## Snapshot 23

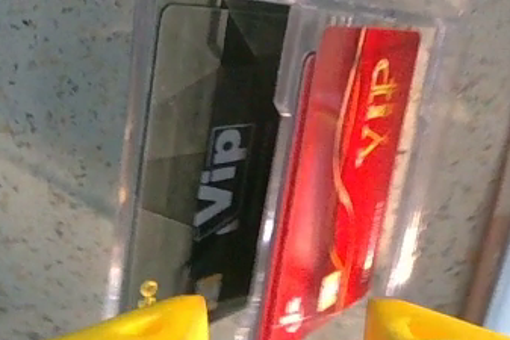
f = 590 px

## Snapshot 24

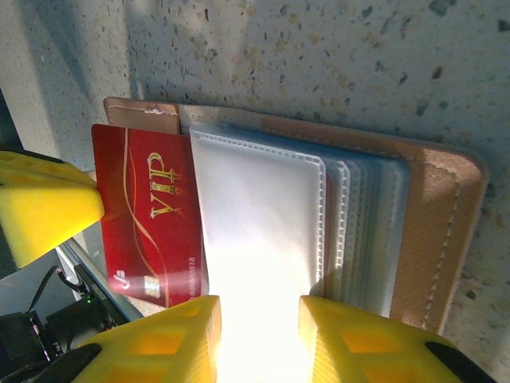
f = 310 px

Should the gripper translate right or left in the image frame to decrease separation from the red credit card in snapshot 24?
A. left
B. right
A
